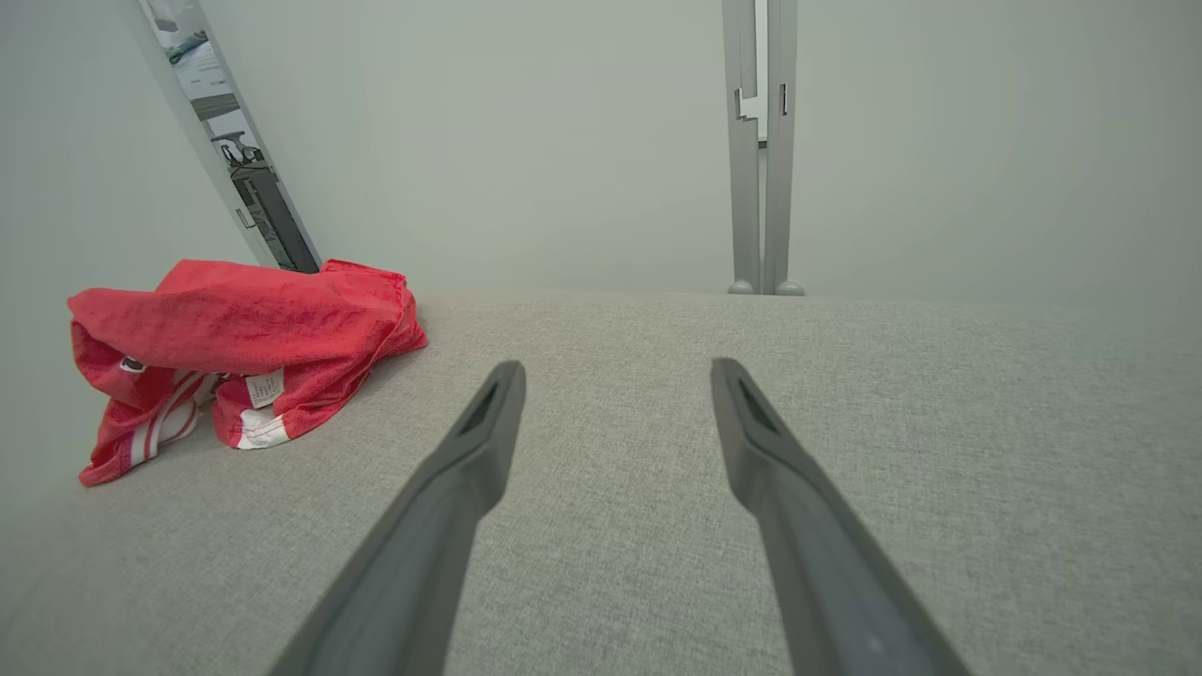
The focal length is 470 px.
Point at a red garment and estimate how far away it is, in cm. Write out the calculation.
Pixel: (294, 330)
Edges: (220, 262), (261, 447)
Size in the image = √((261 - 220)² + (447 - 262)²) = 189 px
Real size ≈ 13.9 cm
Depth = focal length · real size / size in the image = 470 · 13.9 / 189 = 34.6 cm
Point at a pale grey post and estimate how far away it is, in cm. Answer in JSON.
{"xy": [740, 26], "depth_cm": 53.6}
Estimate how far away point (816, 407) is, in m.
0.253
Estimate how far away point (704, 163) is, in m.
0.628
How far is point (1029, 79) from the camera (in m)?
0.448
